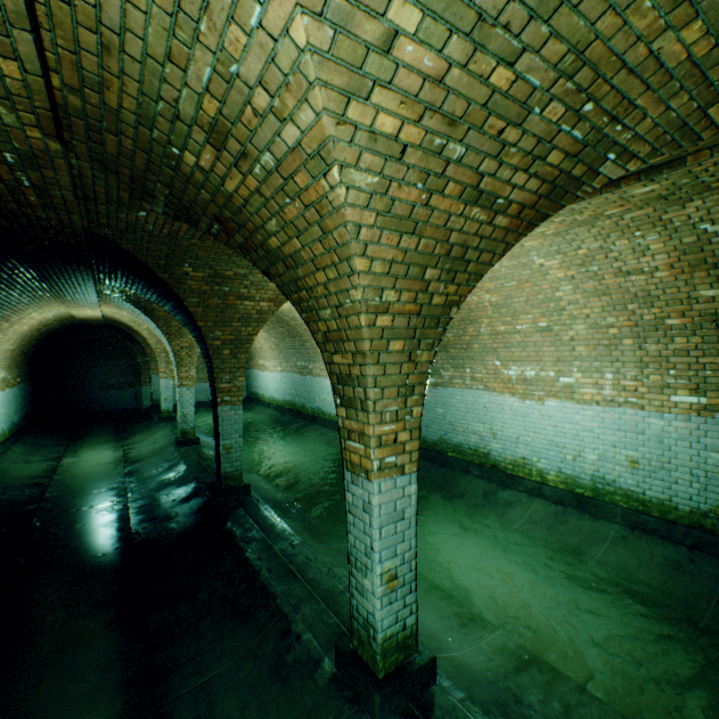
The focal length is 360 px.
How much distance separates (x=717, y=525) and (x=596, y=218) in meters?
4.45

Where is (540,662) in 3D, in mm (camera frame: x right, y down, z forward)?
(1819, 3043, 3658)

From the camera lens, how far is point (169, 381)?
15.4 m

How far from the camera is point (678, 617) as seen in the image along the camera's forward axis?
13.8 ft

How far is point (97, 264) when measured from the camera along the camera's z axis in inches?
240

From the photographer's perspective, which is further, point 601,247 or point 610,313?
point 610,313

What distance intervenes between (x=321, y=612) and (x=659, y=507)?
16.8ft

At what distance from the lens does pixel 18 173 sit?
2.83 meters

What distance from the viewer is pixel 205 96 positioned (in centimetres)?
186

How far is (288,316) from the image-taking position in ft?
44.1

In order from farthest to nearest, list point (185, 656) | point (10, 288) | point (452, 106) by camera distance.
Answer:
point (10, 288)
point (185, 656)
point (452, 106)

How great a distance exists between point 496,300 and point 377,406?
4.98 metres

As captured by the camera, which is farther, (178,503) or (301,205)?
(178,503)

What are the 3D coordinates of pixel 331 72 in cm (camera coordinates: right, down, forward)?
(-12, -118, 150)

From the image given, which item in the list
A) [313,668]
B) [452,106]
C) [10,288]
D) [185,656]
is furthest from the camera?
[10,288]

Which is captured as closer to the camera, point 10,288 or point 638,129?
point 638,129

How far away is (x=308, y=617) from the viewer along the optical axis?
12.7 ft

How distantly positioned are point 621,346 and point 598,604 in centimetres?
360

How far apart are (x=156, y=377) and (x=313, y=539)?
54.7 ft

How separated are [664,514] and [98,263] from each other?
379 inches

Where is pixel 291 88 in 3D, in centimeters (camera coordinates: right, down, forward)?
(-30, -119, 160)

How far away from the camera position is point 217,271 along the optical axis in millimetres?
5796

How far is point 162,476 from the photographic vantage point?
30.3 feet
